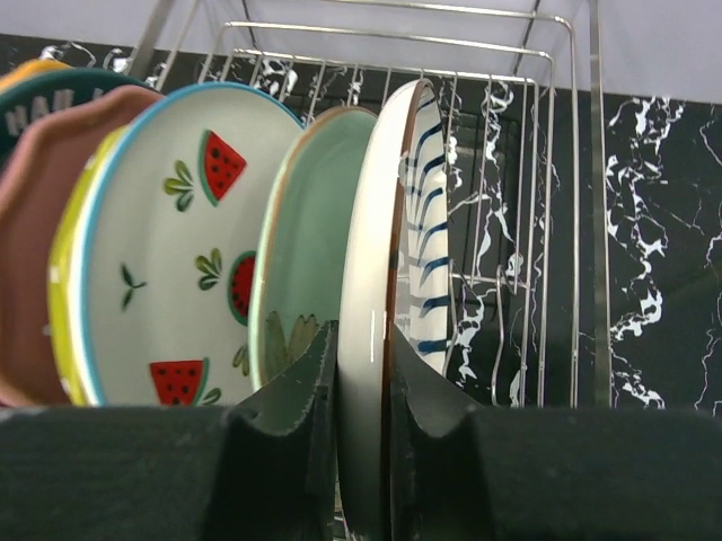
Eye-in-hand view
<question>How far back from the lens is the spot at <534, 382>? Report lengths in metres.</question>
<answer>0.32 metres</answer>
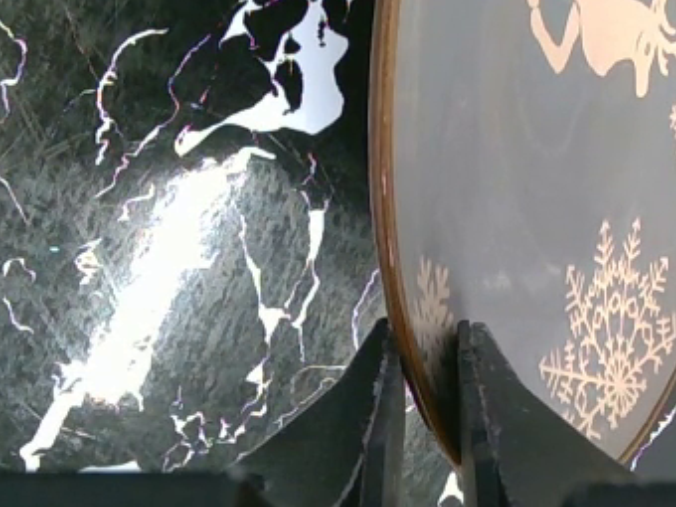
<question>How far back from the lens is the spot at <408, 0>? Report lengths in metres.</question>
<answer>0.12 metres</answer>
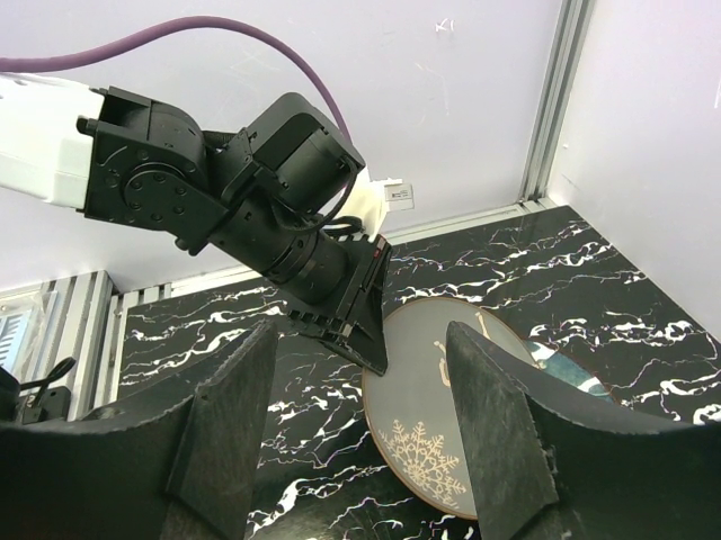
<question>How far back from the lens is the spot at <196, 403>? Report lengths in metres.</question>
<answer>0.08 metres</answer>
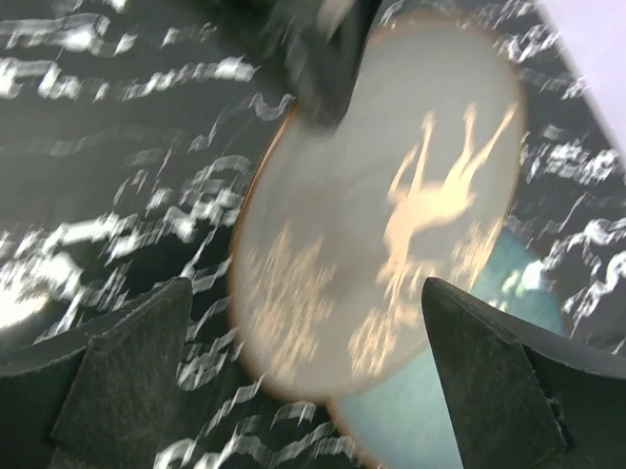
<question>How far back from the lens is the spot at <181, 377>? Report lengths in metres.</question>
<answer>0.25 metres</answer>
